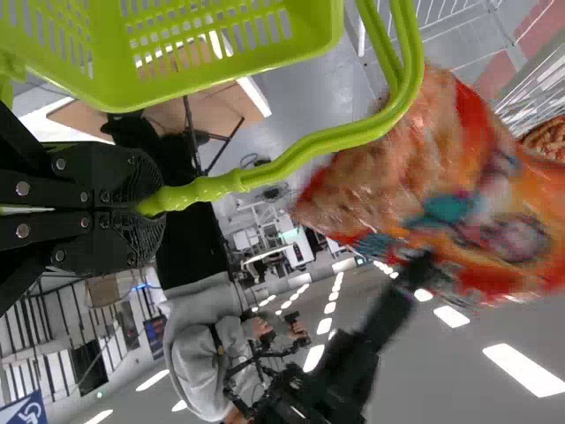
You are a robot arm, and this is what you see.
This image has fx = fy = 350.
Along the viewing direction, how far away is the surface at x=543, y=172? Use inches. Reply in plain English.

Measured from the camera, the surface at x=543, y=172 is 8.6 in away.

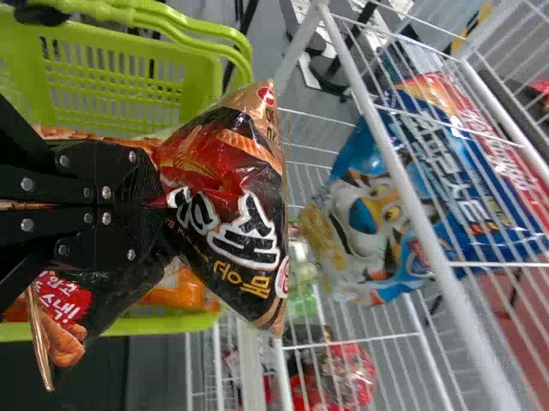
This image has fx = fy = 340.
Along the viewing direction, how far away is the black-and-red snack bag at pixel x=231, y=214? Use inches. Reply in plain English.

Measured from the camera, the black-and-red snack bag at pixel x=231, y=214 is 7.0 in away.

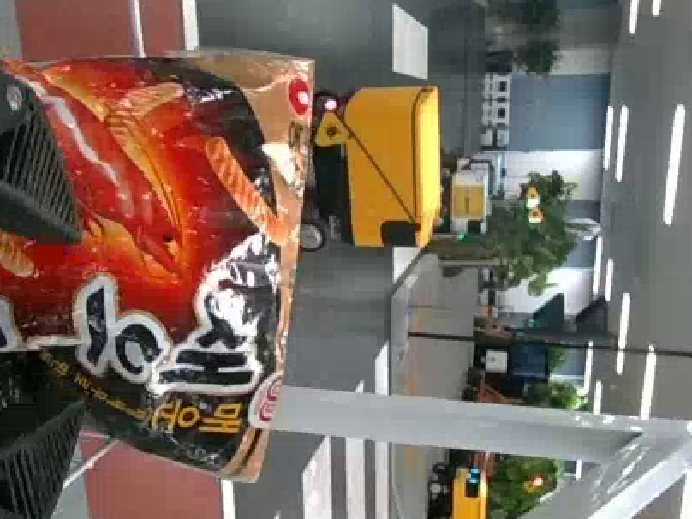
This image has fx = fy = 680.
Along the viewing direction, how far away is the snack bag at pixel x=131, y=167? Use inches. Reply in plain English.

Measured from the camera, the snack bag at pixel x=131, y=167 is 8.6 in away.

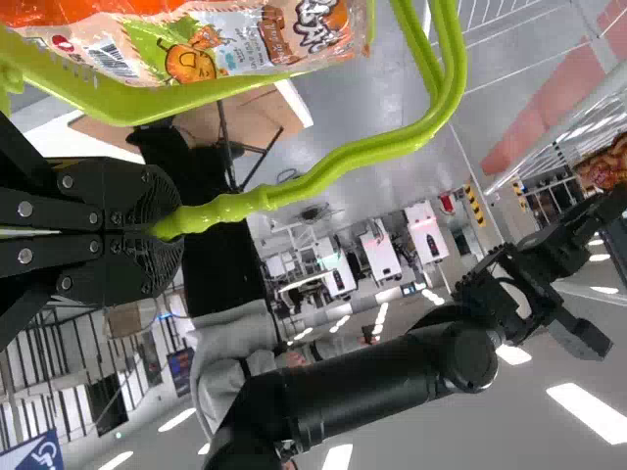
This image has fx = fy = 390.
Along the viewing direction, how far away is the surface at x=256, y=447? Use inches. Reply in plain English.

Measured from the camera, the surface at x=256, y=447 is 14.1 in away.

